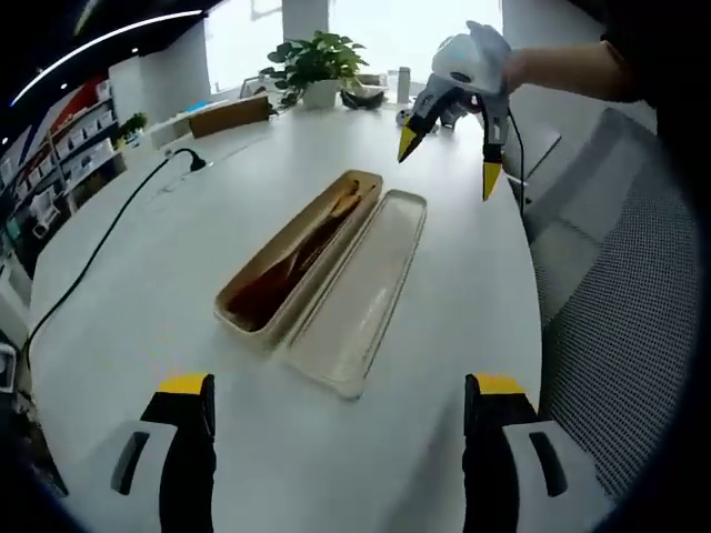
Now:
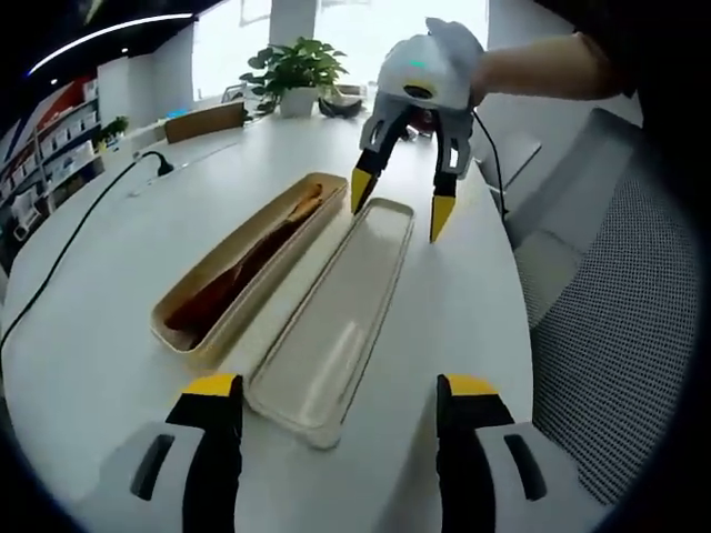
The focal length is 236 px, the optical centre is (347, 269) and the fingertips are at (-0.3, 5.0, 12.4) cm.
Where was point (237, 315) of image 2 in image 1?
[295, 302]
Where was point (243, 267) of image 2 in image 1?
[298, 256]
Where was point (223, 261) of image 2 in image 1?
[277, 252]
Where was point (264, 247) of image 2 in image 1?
[314, 239]
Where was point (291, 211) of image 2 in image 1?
[333, 207]
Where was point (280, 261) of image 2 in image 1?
[330, 252]
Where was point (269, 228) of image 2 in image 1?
[315, 222]
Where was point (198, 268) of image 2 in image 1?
[258, 257]
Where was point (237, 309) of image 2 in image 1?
[295, 296]
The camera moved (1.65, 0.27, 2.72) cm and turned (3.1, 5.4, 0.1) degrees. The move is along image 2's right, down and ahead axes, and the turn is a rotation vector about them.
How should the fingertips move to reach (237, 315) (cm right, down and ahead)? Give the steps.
Match in image 1: (295, 302)
Lens distortion: too large to triangulate
Depth ≈ 13.5 cm
Right of the camera ≈ -7.0 cm
Down from the camera ≈ 3.0 cm
Offset = (right, down, depth) - fingertips = (-7.0, 3.0, 13.5) - (-0.3, 5.0, 12.4) = (-6.7, -2.0, 1.1) cm
Between the fingers? no
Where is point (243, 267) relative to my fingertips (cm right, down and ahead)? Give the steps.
Match in image 1: (298, 256)
Lens distortion: too large to triangulate
Depth ≈ 16.6 cm
Right of the camera ≈ -7.9 cm
Down from the camera ≈ -0.2 cm
Offset = (right, down, depth) - fingertips = (-7.9, -0.2, 16.6) - (-0.3, 5.0, 12.4) = (-7.6, -5.2, 4.2) cm
Between the fingers? no
